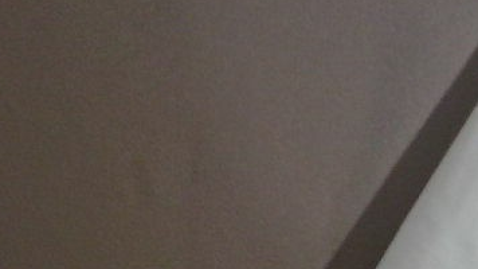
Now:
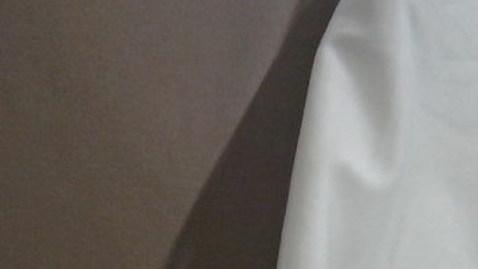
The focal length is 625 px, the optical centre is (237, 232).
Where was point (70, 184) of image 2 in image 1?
out of view
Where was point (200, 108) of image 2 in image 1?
[354, 203]
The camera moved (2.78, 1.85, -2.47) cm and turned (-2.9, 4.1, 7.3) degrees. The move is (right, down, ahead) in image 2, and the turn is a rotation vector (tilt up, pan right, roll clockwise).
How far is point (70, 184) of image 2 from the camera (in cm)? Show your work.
Same point in image 1: out of view, so can't triangulate
Depth by eye: about 17.9 cm
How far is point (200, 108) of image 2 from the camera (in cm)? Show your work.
Same point in image 1: (354, 203)
Lens distortion: small
Corrected for the turn = (354, 203) rotated by (2.9, -4.1, -7.3) degrees = (302, 160)
Shift in x = 302 - 200 = 102 px
Pixels from centre = 302 - 237 = 65 px
Depth = (focal length * move right - pixels from centre * move ahead) / shift = (625 * 2.78 - 65 * (-2.47)) / 102 = (1737.5 - (-160.55)) / 102 = 1898.05 / 102 = 18.6 cm
